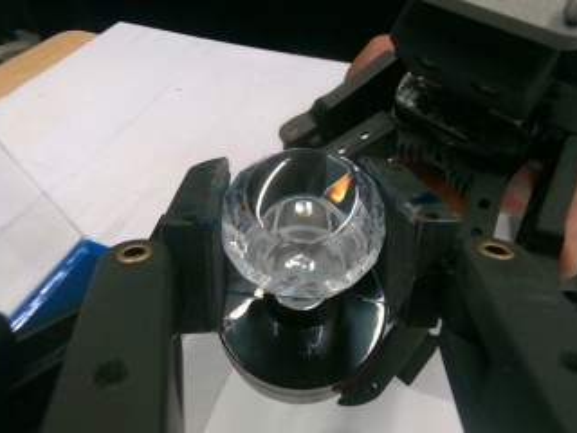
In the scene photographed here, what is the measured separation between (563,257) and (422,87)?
0.246 feet

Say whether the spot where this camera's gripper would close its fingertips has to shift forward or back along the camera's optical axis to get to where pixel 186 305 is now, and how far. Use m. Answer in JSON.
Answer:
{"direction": "back", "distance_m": 0.024}

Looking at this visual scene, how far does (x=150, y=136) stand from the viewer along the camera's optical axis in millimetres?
363

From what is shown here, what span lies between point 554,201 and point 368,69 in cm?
8.3

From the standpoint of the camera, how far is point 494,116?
0.449ft

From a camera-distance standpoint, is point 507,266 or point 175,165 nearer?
point 507,266

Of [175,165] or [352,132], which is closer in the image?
[352,132]

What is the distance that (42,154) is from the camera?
0.339 m

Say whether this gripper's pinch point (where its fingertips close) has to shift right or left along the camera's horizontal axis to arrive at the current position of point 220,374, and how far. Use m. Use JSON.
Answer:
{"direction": "left", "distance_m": 0.039}

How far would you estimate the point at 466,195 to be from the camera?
0.148 m

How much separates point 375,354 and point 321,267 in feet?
0.115

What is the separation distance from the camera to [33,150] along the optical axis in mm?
341

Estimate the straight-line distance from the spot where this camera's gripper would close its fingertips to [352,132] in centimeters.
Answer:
5.6

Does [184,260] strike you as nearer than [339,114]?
Yes

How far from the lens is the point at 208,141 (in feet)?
1.184

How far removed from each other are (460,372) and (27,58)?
602 mm

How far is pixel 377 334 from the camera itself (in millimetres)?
102

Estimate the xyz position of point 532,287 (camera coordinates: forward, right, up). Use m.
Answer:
(0.067, 0.042, -0.012)

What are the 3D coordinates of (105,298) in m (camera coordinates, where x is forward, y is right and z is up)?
(0.064, -0.031, -0.014)

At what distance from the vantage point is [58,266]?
0.240 metres

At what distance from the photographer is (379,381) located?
0.117m

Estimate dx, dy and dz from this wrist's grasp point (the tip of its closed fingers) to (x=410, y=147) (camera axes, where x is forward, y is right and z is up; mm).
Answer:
(43, 45, 22)

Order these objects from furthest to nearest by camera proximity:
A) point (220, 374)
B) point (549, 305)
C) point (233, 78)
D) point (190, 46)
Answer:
point (190, 46)
point (233, 78)
point (220, 374)
point (549, 305)

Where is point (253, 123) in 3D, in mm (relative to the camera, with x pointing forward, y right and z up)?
(383, -35, 91)

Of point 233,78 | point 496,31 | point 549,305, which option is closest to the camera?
point 549,305

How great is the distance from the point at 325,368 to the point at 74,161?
0.318 meters

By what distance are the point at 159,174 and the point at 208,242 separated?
10.52 inches
